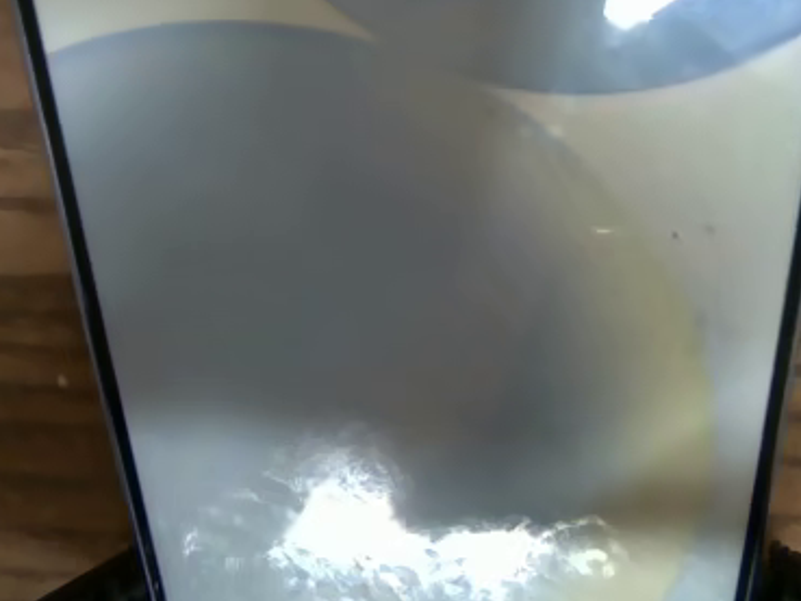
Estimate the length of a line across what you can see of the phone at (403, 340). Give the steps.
Physical span ≈ 8.0 cm
Edge pixels: (90, 340), (793, 340)
Span in pixels = 793 − 90 = 703 px
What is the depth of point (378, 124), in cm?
6.9
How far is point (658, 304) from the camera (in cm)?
7.6
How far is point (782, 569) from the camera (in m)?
0.088
